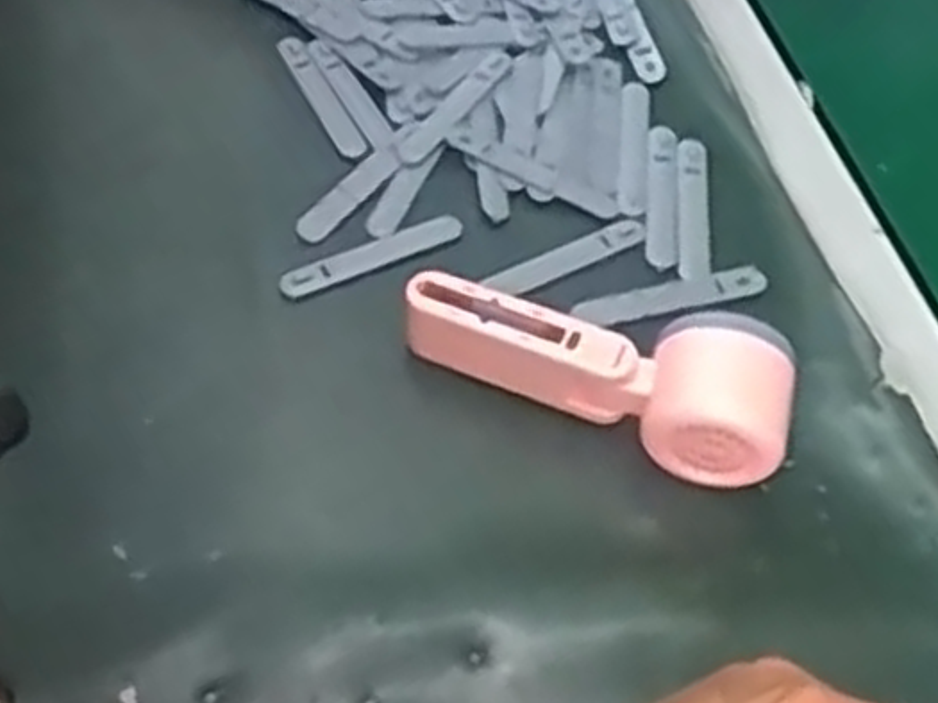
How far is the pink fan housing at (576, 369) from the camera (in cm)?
54.9
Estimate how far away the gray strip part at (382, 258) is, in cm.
62.0
